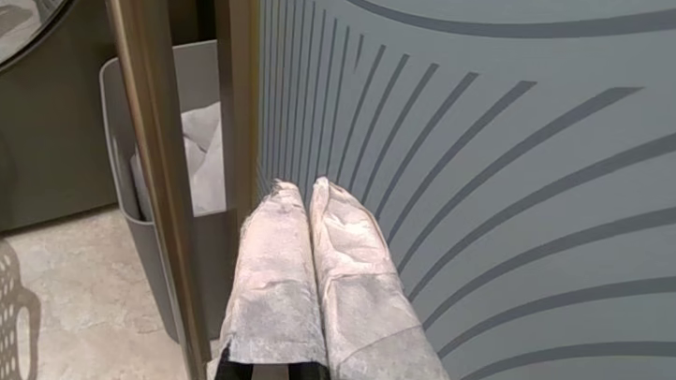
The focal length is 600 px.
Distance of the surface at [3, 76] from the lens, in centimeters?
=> 66.2 centimeters
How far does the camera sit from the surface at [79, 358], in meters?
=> 0.753 meters
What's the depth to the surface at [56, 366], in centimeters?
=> 74.3 centimeters
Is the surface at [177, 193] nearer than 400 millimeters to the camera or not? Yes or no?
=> Yes
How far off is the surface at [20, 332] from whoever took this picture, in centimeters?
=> 76.3 centimeters
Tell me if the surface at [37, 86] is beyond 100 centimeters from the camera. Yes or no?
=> No
